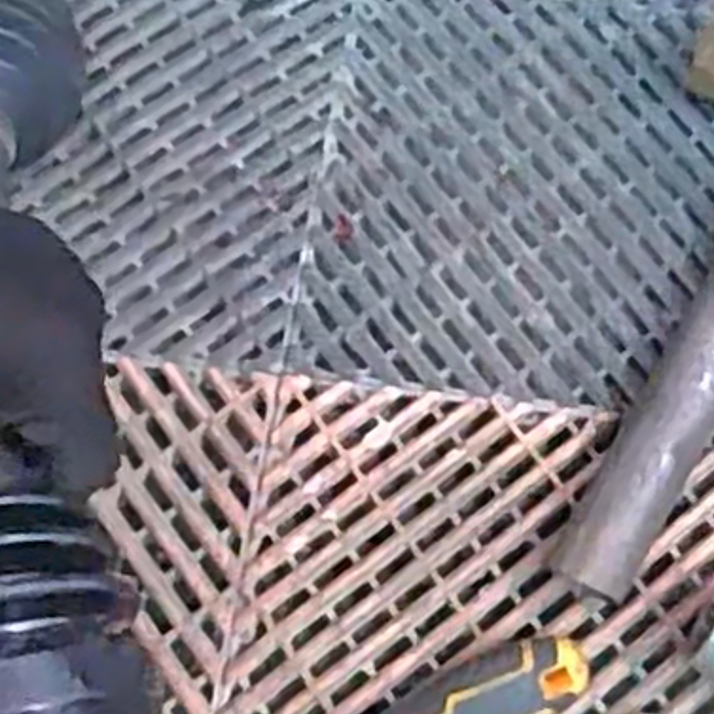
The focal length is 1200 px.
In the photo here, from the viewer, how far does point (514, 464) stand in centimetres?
48.9

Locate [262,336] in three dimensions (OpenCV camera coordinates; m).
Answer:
(-0.038, -0.009, 0.517)

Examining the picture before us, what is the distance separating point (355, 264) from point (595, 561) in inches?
6.62

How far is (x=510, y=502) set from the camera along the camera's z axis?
48.4 centimetres

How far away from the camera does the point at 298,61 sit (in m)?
0.56

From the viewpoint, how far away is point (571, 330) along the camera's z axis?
50.4 centimetres

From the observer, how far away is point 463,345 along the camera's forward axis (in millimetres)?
508

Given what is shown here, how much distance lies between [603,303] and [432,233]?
0.264 feet

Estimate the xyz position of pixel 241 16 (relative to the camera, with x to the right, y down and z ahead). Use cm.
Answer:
(-5.2, -15.8, 56.5)

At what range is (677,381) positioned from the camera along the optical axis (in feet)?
1.50

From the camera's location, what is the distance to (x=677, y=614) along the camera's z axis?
1.509 ft

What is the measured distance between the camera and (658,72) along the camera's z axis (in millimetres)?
538

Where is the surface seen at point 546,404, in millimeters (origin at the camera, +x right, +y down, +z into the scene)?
(79, 20, 495)

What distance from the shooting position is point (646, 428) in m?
0.45
